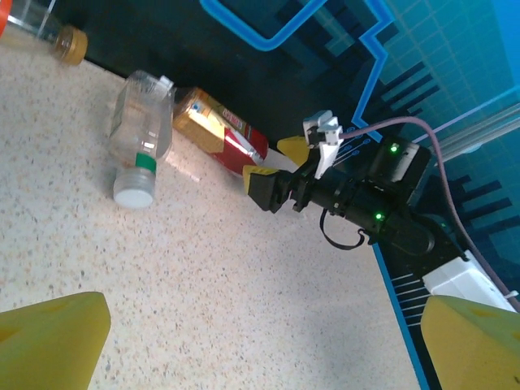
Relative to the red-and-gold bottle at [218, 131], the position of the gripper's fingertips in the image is lower.
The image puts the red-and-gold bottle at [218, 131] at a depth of 434 millimetres.
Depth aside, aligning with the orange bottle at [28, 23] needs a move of 238 millimetres to the left and 83 millimetres up.
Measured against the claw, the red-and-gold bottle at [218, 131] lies left.
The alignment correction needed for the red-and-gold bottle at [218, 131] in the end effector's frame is 65 millimetres to the left and 47 millimetres down.
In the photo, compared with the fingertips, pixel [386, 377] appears lower.
